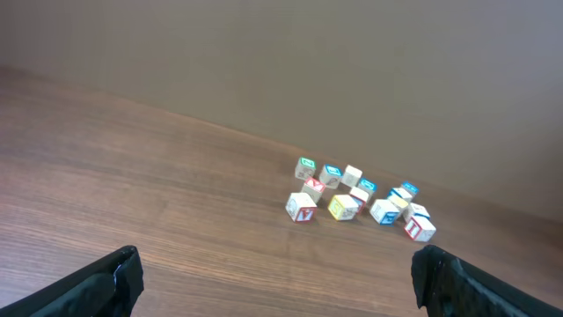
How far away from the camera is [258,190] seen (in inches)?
17.60

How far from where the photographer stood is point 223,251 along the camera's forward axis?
0.322 metres

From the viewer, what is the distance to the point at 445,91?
0.588 metres

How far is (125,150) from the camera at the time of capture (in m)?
0.427

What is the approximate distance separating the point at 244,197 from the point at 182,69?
0.304 meters

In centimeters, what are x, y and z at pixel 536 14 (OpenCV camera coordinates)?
(46.8, -26.7, 52.3)

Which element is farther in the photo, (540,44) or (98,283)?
(540,44)

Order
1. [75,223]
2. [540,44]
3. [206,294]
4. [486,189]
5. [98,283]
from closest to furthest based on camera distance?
1. [98,283]
2. [206,294]
3. [75,223]
4. [540,44]
5. [486,189]

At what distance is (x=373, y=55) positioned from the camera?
55.3cm

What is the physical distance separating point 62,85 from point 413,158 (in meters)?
0.748

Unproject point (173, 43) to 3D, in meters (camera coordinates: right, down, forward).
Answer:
(-0.205, -0.217, 0.535)

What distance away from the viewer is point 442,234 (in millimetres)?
509

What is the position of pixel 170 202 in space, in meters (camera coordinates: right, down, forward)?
(-0.143, 0.056, 0.363)

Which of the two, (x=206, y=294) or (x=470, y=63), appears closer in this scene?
(x=206, y=294)

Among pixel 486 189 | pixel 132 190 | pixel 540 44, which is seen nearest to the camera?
pixel 132 190

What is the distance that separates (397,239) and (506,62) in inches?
16.86

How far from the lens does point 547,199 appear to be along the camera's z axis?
2.389 feet

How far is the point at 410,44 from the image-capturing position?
21.42 inches

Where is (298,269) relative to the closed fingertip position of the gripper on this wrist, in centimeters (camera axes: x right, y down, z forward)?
(2.0, 9.6, 23.9)

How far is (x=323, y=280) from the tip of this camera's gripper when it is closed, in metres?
0.264

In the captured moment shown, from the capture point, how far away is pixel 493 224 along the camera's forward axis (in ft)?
2.016

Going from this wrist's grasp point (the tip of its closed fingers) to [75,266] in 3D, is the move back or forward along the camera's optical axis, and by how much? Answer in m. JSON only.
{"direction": "forward", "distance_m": 0.159}

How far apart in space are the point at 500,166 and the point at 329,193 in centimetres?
47.6

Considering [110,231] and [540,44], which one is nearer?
[110,231]

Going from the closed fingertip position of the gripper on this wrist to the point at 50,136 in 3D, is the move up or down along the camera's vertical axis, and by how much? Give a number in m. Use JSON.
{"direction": "up", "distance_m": 0.067}

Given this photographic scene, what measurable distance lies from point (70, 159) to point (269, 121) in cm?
35.7

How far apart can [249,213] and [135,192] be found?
148mm
